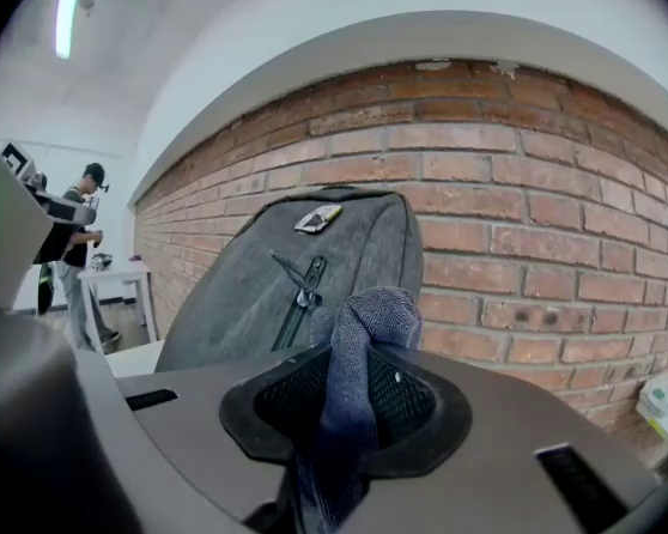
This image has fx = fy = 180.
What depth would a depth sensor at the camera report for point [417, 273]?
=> 16.7 cm
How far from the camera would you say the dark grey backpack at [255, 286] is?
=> 16.6 cm
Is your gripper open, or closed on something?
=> Closed on something
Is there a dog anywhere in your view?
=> No
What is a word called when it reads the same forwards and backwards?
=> It is called a palindrome.
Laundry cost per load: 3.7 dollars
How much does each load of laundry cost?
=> 3.7 dollars
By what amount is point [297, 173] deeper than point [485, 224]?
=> 15.5 cm
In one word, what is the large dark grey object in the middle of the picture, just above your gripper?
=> Backpack
